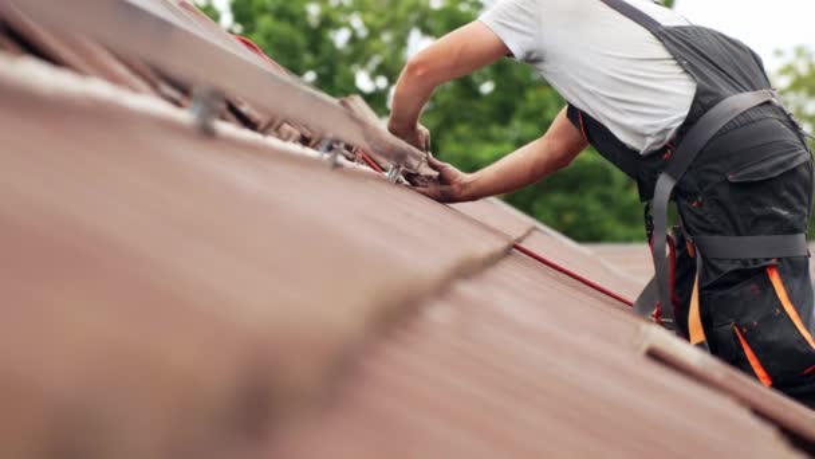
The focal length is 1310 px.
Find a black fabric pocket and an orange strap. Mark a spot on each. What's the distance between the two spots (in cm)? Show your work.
Black fabric pocket: pixel (771, 163), depth ~ 294.6 cm
Orange strap: pixel (788, 303), depth ~ 290.3 cm
Gap in the image plane ~ 31.6 cm
Depth gap = 294.6 - 290.3 = 4.3 cm
Distance = sqrt(gap in the image plane**2 + depth gap**2) = sqrt(31.6**2 + 4.3**2) = 31.9 cm
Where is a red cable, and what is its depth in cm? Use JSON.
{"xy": [531, 252], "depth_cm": 353.9}
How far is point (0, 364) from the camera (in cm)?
141.1
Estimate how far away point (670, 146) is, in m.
3.017
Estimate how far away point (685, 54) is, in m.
2.994
